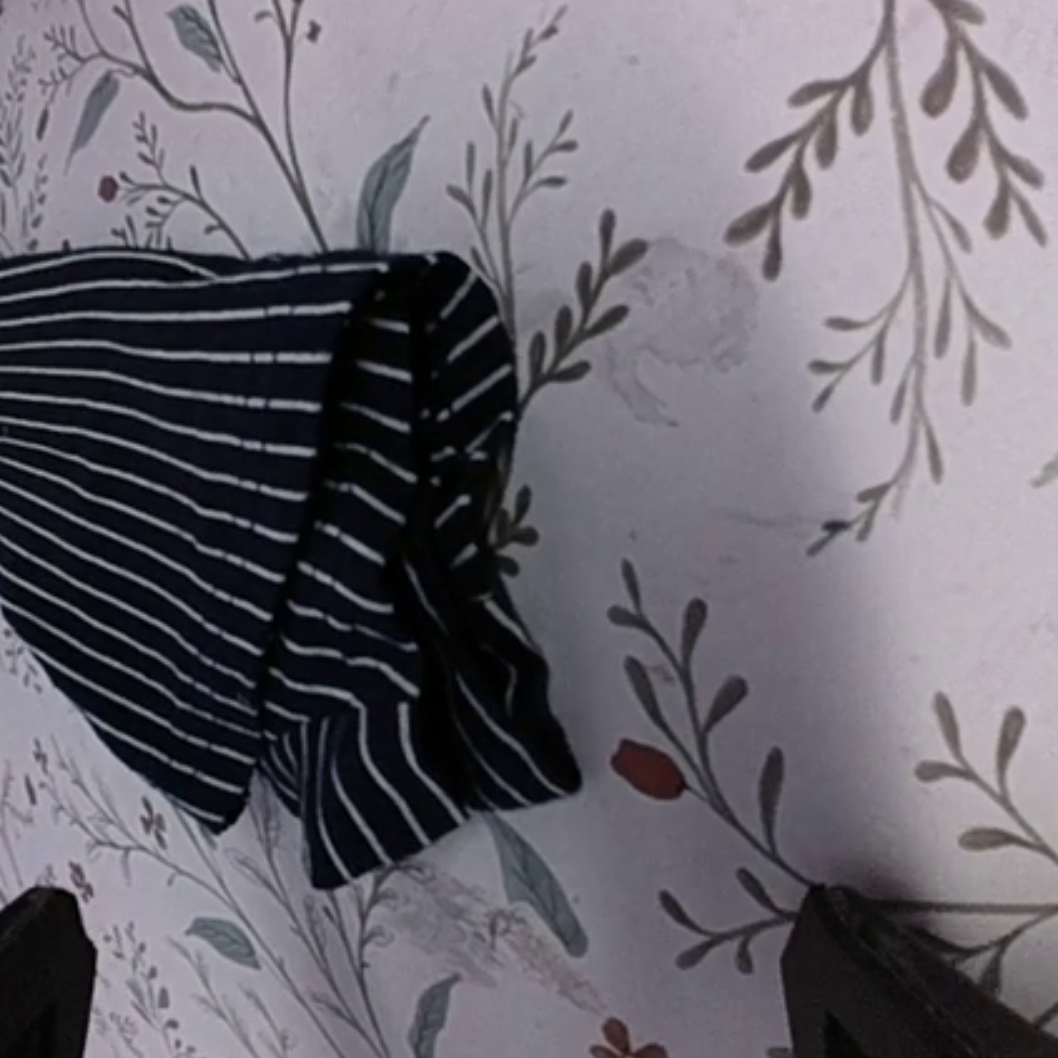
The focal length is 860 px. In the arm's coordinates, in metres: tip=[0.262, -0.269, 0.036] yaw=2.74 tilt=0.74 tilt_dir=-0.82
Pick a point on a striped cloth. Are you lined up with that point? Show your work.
Striped cloth: pixel (219, 470)
Spot straight below the gripper: (585, 836)
Offset right in the picture ≈ -0.059 m
Offset up in the picture ≈ 0.051 m
Picture right, in the arm's axes = (cos(yaw), sin(yaw)) = (cos(2.74), sin(2.74)) = (-0.920, 0.391)
Picture up, in the arm's axes = (-sin(yaw), cos(yaw)) = (-0.391, -0.920)
Move = offset right × picture right + offset up × picture up = -0.059 × (-0.920, 0.391) + 0.051 × (-0.391, -0.920) = (0.034, -0.070) m
New position = tip + move = (0.262, -0.269) + (0.034, -0.070) = (0.296, -0.339) m
Length of the move = √(0.034² + (-0.070)²) = 0.078 m
Lined up (within 0.02 m)? 0.078 ≥ 0.02, so no
